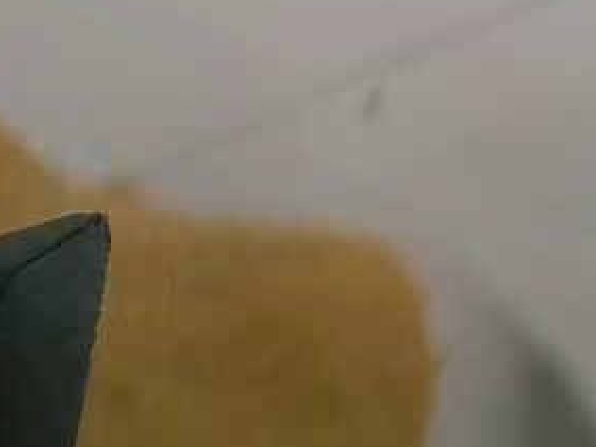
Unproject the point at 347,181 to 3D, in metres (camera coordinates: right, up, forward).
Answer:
(0.010, 0.009, 0.173)

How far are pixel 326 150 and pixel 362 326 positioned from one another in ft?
0.23

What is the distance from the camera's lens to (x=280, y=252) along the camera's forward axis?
132mm

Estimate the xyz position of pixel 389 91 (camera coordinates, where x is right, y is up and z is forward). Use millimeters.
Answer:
(22, 31, 194)

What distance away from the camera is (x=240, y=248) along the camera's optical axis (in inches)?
5.23

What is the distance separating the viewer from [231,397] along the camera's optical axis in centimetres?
11.2

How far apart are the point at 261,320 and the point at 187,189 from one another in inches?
2.71

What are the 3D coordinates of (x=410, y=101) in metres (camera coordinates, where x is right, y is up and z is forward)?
(0.026, 0.028, 0.189)

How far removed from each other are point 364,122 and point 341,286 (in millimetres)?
71

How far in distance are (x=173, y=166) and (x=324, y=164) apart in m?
0.04

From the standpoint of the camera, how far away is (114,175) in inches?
7.57

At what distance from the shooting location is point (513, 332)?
0.13 m

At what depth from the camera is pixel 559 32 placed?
7.73 inches

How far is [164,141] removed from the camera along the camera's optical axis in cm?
19.8

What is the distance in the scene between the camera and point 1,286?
0.241 ft

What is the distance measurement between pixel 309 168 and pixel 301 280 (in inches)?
2.28

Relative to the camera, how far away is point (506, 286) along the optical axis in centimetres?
14.0
